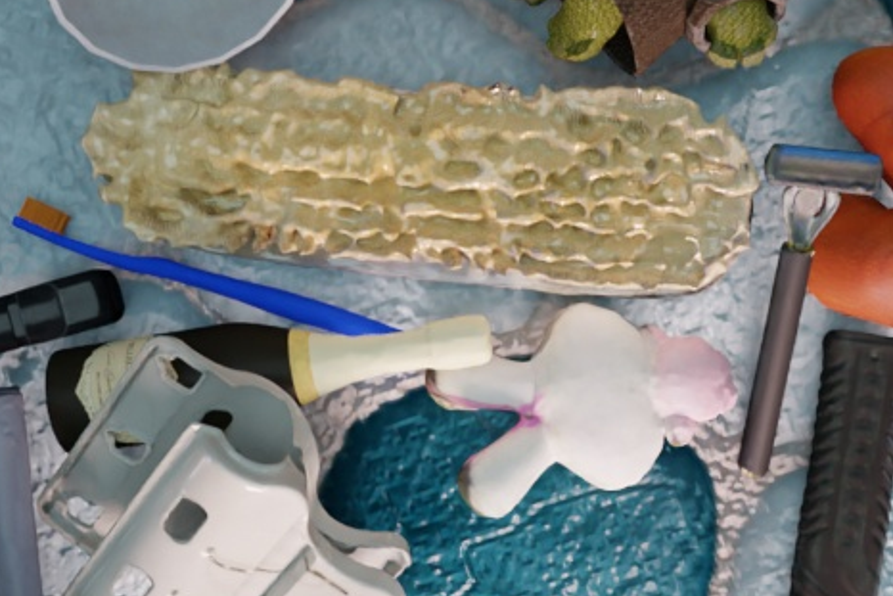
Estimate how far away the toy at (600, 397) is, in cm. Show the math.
Edges: (458, 478), (737, 389)
True size across the view ≈ 12.0 cm
Size in the image = √((737 - 458)² + (478 - 389)²) = 293 px
Focal length ≈ 1760 px
Depth = focal length · true size / size in the image = 1760 · 12.0 / 293 = 72.1 cm
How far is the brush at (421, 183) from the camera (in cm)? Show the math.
Edges: (83, 153), (758, 187)
True size across the view ≈ 27.7 cm
Size in the image = √((758 - 83)² + (187 - 153)²) = 676 px
Depth = focal length · true size / size in the image = 1760 · 27.7 / 676 = 72.1 cm
